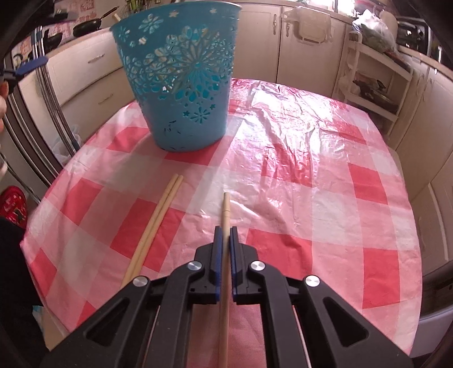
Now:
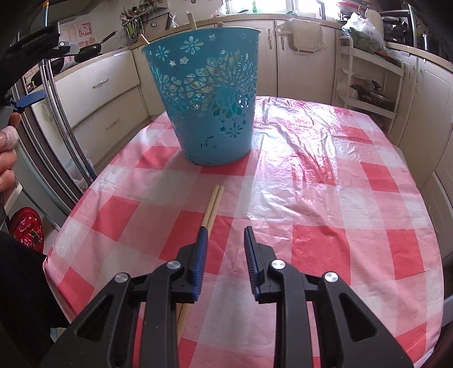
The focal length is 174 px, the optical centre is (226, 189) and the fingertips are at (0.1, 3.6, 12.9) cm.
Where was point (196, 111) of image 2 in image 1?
[157, 94]
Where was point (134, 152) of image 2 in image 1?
[108, 132]
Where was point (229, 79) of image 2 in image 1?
[192, 59]
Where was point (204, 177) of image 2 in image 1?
[167, 163]
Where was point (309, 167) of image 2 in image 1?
[284, 162]
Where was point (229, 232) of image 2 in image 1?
[178, 228]
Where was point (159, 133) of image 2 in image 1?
[137, 113]
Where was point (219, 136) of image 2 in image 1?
[182, 120]
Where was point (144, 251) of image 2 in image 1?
[99, 238]
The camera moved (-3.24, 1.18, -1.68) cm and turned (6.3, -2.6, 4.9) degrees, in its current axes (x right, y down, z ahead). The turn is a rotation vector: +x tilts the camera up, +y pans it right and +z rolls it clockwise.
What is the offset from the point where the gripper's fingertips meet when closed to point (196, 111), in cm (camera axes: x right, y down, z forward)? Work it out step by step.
Match in image 1: (157, 94)
Lens distortion: too large to triangulate
Depth ≈ 15.7 cm
Right of the camera ≈ -2.9 cm
Down from the camera ≈ -7.6 cm
From the fingertips = (right, down, depth) - fingertips = (-2.9, -7.6, 15.7) - (0.1, 3.6, 12.9) = (-3.0, -11.2, 2.8) cm
Between the fingers? no
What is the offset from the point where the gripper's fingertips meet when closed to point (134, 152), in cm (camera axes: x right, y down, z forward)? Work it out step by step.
Match in image 1: (108, 132)
Lens distortion: too large to triangulate
Depth ≈ 26.3 cm
Right of the camera ≈ -15.7 cm
Down from the camera ≈ -6.3 cm
From the fingertips = (right, down, depth) - fingertips = (-15.7, -6.3, 26.3) - (0.1, 3.6, 12.9) = (-15.8, -9.9, 13.4) cm
Between the fingers? no
